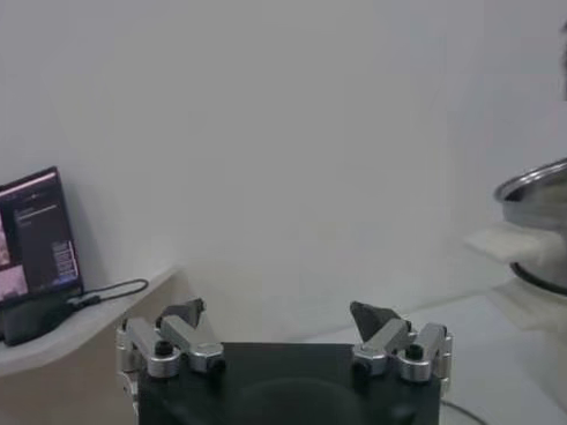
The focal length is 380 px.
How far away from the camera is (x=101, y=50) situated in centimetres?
71.0

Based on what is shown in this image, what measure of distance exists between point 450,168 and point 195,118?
0.46m

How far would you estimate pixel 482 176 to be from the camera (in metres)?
0.65

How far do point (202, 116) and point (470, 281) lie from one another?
22.13 inches

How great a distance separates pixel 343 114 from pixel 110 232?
508 millimetres

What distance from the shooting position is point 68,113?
0.73 meters

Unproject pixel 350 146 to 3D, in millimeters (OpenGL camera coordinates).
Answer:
(117, 116, -675)

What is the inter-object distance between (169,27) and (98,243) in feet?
1.45

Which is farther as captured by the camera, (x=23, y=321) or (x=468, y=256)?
(x=468, y=256)

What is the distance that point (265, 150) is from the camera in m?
0.69

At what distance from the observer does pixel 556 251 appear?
0.29 meters

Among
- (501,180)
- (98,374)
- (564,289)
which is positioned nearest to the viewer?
(564,289)

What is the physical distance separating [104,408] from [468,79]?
0.96m

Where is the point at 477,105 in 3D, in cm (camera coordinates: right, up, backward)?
(32.1, 17.7, -64.4)

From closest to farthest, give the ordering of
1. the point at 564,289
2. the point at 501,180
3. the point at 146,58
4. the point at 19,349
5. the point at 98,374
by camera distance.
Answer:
the point at 564,289
the point at 19,349
the point at 501,180
the point at 146,58
the point at 98,374

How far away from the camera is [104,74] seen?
715mm

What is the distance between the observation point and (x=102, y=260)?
758mm

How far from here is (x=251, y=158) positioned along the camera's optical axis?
0.70 m

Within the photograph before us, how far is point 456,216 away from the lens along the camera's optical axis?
666 mm

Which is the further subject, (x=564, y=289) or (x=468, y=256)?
(x=468, y=256)

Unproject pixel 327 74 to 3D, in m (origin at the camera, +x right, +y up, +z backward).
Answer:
(0.076, 0.240, -0.667)

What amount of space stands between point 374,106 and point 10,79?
2.367ft
